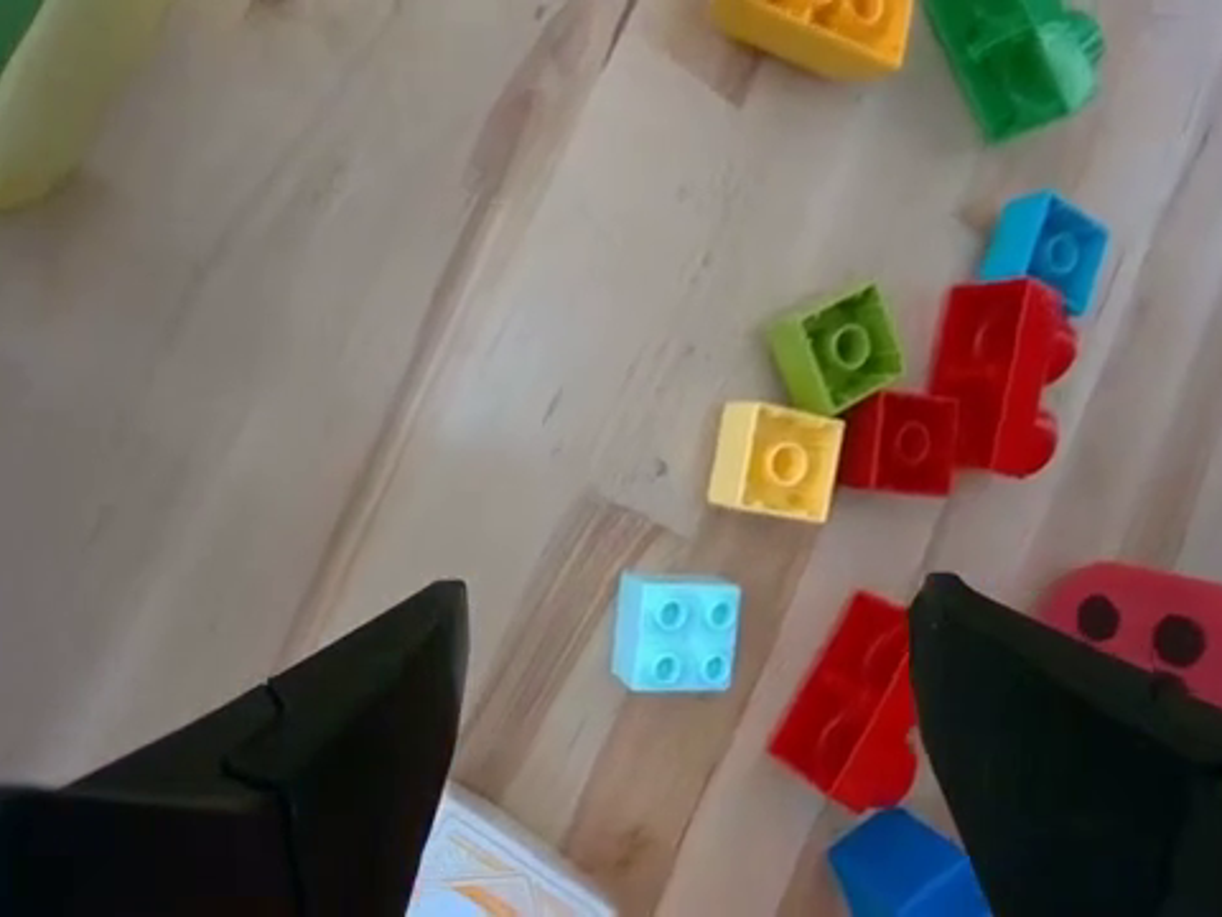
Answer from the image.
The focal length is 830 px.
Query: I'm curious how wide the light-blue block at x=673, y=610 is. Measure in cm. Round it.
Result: ~4 centimetres
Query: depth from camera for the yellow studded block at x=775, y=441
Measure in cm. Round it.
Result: ~25 centimetres
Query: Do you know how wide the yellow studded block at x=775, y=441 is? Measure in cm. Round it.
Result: ~4 centimetres
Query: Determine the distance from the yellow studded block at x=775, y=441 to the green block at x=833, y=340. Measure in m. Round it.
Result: ~0.04 metres
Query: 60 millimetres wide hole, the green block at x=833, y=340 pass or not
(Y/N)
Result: Y
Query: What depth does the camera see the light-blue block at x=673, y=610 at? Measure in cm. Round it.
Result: ~24 centimetres
